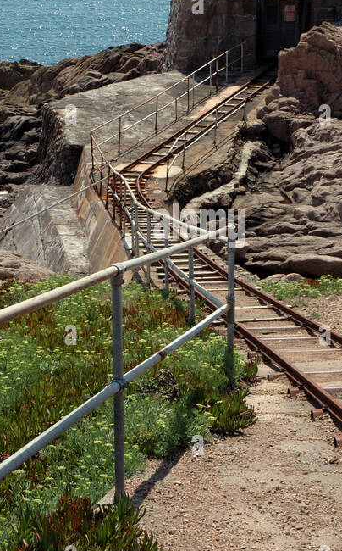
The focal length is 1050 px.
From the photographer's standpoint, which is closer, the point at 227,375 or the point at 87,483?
the point at 87,483

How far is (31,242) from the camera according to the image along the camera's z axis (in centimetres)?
2672

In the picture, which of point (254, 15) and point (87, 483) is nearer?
point (87, 483)

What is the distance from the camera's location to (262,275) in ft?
62.4

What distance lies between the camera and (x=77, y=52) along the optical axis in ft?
235

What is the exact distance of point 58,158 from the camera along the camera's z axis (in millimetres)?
30050

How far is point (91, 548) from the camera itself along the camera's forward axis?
5.15 m

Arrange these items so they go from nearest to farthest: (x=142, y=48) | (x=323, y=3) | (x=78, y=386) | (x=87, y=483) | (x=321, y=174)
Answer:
(x=87, y=483), (x=78, y=386), (x=321, y=174), (x=323, y=3), (x=142, y=48)

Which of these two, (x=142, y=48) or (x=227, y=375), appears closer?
(x=227, y=375)

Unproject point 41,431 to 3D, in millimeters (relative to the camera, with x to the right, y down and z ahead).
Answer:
(-890, 1072, 7268)

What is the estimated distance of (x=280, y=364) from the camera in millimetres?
10897

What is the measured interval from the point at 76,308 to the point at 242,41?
21579mm

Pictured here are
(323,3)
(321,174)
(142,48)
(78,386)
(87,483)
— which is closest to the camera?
(87,483)

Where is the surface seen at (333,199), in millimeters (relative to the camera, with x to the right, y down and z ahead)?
(3330, -1549, 21311)

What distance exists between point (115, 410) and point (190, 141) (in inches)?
820

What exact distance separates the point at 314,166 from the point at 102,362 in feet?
47.9

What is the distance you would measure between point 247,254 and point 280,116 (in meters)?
7.35

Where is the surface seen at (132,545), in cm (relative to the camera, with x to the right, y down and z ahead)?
(-19, 134, 522)

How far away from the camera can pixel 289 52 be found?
2670 cm

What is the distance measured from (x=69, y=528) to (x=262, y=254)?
14258 mm

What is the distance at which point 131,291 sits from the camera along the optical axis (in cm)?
1466

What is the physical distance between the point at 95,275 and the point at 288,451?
278 centimetres

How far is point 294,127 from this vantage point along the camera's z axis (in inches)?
1000
